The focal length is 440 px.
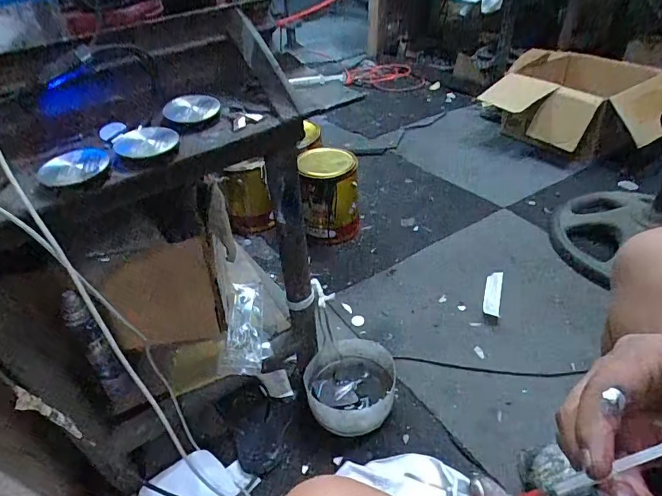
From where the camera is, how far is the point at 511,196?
5.346 feet

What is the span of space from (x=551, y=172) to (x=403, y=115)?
22.06 inches

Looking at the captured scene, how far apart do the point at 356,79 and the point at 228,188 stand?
1043mm

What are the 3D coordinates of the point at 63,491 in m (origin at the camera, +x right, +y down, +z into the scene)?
(-0.371, 0.338, 0.602)

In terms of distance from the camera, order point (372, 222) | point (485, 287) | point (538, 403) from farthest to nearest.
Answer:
point (372, 222)
point (485, 287)
point (538, 403)

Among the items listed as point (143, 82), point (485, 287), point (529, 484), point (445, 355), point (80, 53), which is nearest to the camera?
point (80, 53)

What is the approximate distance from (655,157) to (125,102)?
142.6 cm

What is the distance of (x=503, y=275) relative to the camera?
1.04m

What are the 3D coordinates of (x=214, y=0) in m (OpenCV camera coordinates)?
(-0.132, -0.279, 0.504)

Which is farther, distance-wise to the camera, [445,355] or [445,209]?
[445,209]

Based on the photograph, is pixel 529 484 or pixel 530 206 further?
pixel 530 206

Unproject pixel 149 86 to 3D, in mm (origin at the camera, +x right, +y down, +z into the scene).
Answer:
(-181, -161, 442)

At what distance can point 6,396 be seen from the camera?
56.2 centimetres

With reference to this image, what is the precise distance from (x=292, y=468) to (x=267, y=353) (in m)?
0.19

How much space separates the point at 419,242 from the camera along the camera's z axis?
3.923ft

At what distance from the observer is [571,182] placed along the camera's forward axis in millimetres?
1348

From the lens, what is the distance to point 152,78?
0.44m

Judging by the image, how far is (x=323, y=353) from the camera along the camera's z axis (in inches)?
32.20

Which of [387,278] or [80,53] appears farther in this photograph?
[387,278]

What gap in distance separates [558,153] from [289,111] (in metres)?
1.32

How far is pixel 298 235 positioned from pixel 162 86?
26.6cm

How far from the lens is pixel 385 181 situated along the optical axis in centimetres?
133.1

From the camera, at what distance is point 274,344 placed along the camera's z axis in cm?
74.7
